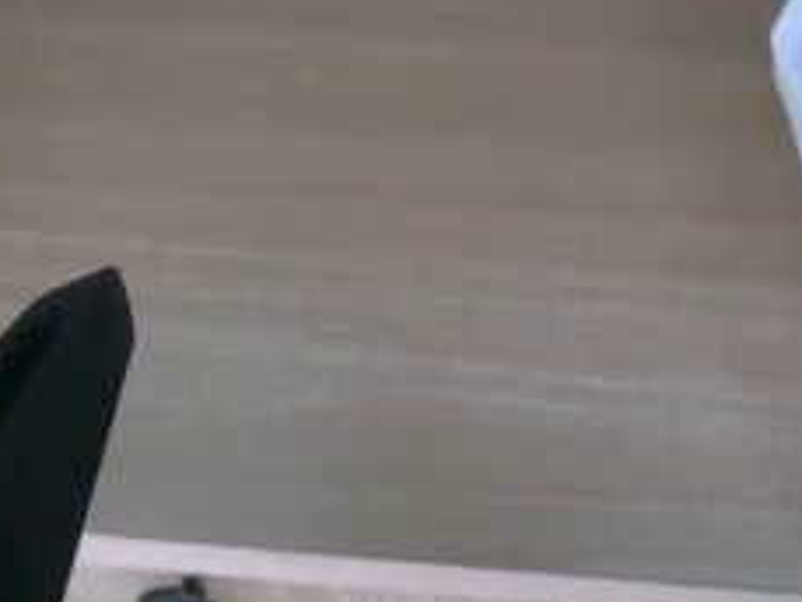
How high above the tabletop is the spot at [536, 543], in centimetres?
0.0
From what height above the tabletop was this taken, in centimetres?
37.5
